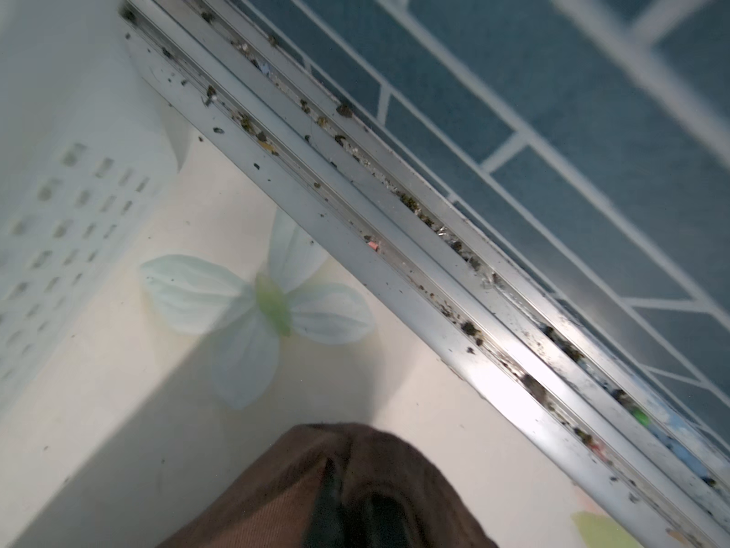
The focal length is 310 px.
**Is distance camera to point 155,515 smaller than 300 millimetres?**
yes

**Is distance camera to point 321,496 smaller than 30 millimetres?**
no

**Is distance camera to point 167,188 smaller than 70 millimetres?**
no

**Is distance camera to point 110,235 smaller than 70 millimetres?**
no

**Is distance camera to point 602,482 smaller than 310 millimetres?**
yes

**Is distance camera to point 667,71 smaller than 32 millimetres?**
no

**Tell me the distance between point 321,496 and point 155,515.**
133 millimetres

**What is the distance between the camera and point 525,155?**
131 millimetres

